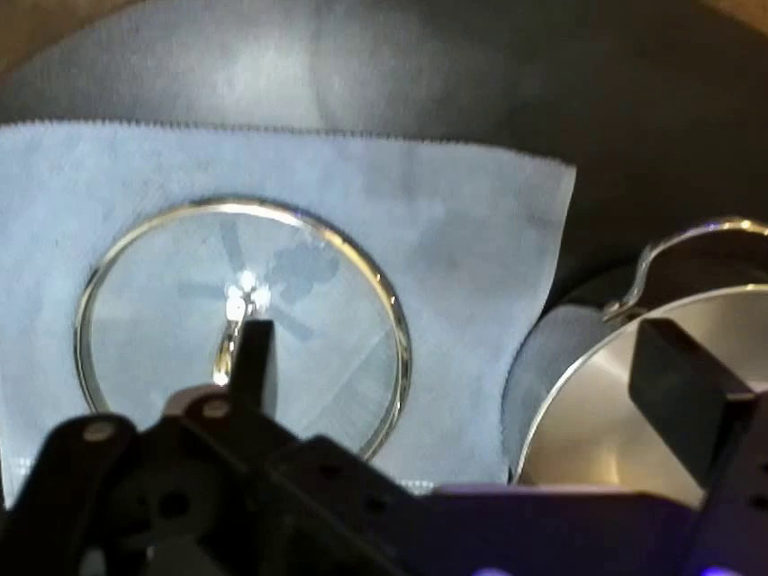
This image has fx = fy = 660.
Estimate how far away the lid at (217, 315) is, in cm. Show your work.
Physical size: about 24.4 cm
Edge pixels: (82, 299), (408, 340)
Size in the image = sqrt((408 - 82)^2 + (340 - 299)^2) = 329 px
Distance = focal length * physical size / size in the image = 660 * 24.4 / 329 = 48.9 cm
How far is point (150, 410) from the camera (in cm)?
52.0
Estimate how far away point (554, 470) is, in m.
0.47
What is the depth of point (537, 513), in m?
0.09
